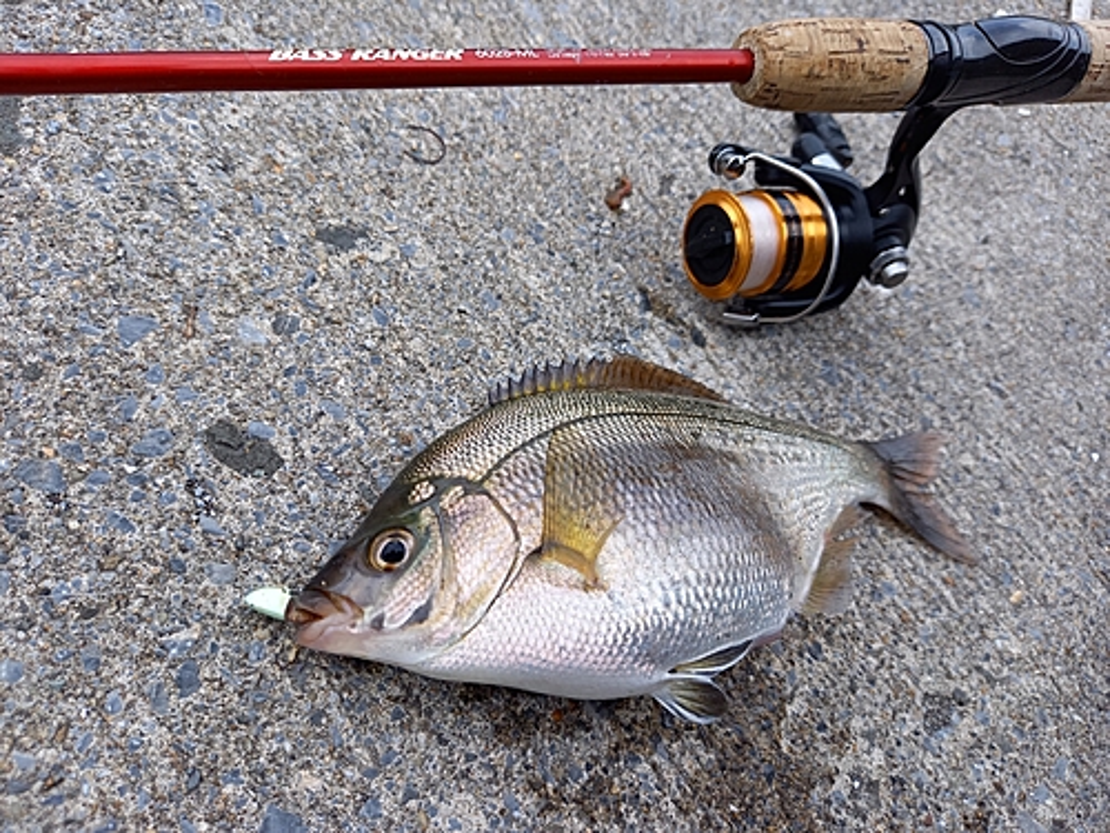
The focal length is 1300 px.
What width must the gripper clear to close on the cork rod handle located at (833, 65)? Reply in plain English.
Around 3 centimetres, I'd say.
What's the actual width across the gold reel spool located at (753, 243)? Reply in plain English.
About 4 centimetres.
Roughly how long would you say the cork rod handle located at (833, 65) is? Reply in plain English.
It comes to about 7 centimetres.
